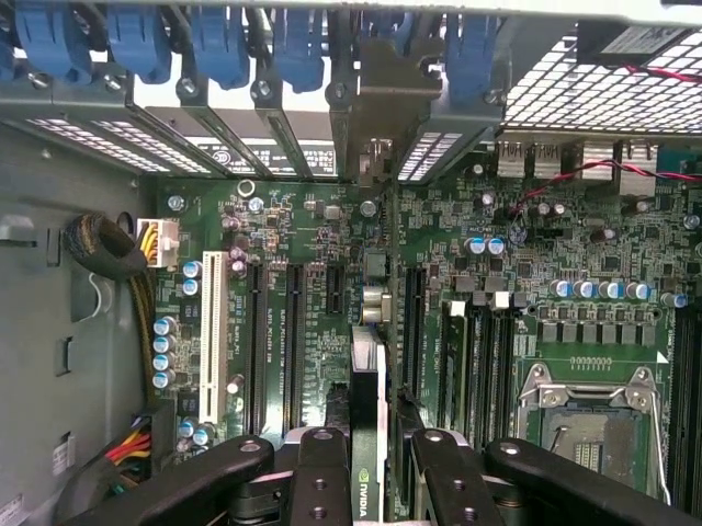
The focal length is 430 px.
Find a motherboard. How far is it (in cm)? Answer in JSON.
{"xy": [520, 309], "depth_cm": 21.1}
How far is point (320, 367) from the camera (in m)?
0.227
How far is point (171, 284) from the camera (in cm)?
22.5
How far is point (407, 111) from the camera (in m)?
0.123
